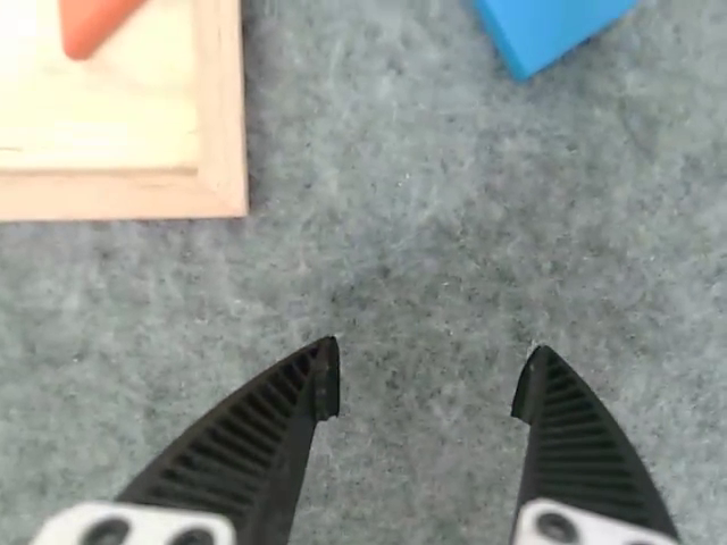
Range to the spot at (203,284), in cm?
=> 13.0 cm
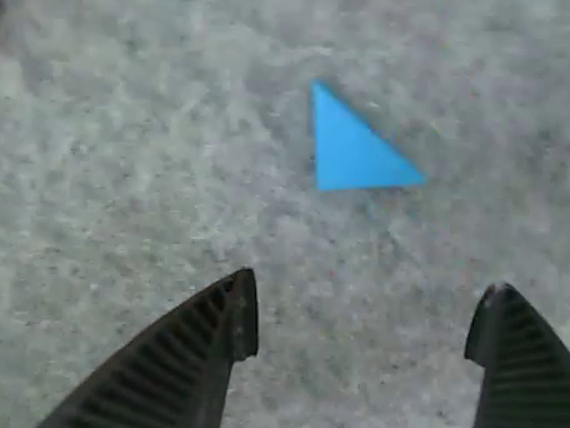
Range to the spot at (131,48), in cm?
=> 16.7 cm
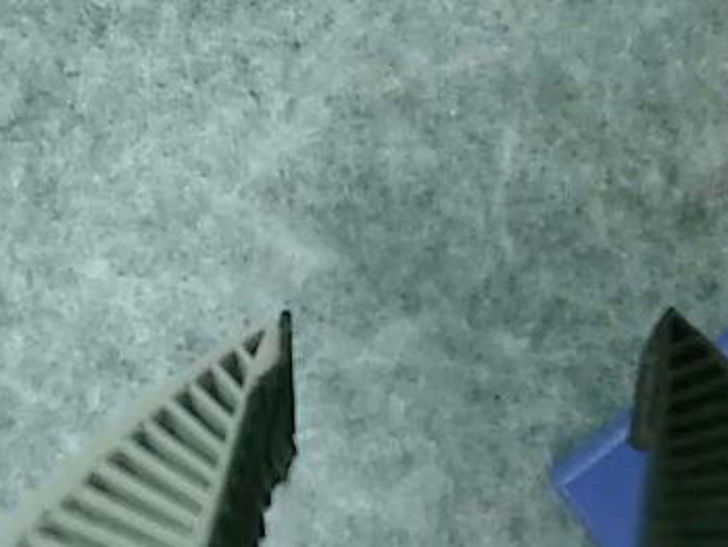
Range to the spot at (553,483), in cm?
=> 14.7 cm
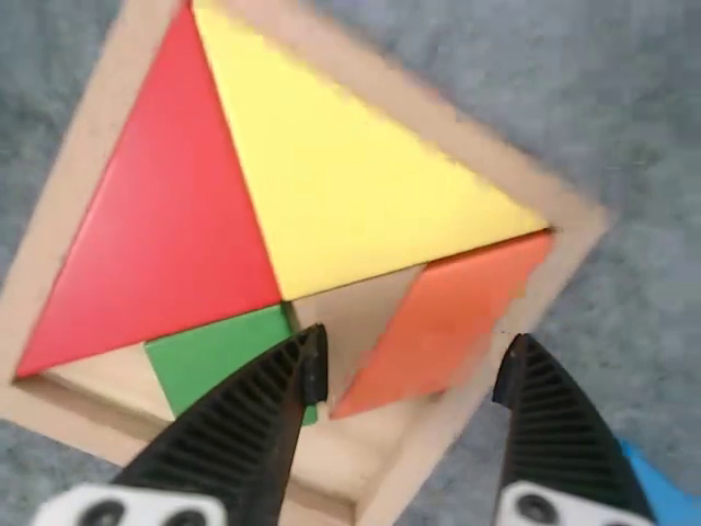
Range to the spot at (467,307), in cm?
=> 12.9 cm
